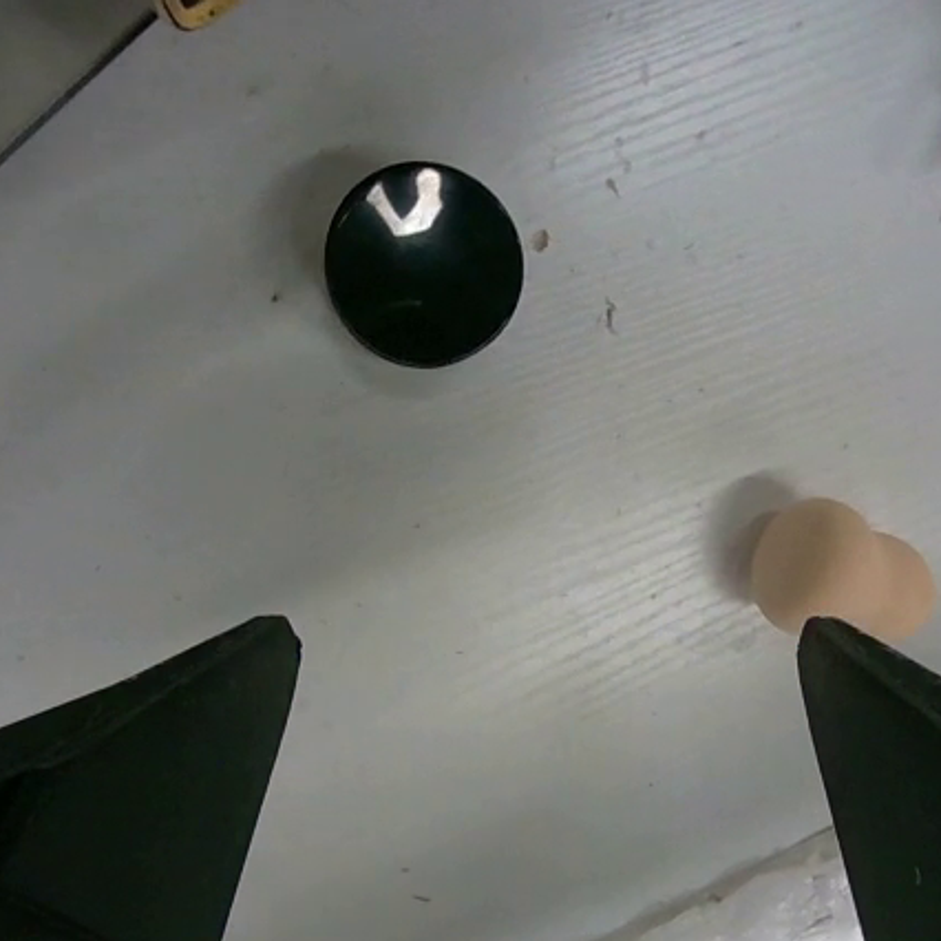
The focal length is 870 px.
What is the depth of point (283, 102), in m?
0.211
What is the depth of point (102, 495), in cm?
21.7
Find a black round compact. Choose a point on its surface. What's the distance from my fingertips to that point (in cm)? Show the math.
Where the fingertips would meet: at (559, 636), depth ≈ 14.9 cm
Black round compact: at (423, 255), depth ≈ 19.6 cm
Ahead = object depth - fingertip depth = 19.6 - 14.9 = 4.7 cm
Right of the fingertips ≈ -3.3 cm
Down from the fingertips ≈ -8.1 cm
Total distance = √(ahead² + right² + down²) = √(4.7² + (-3.3)² + (-8.1)²) = 9.9 cm
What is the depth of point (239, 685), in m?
0.123
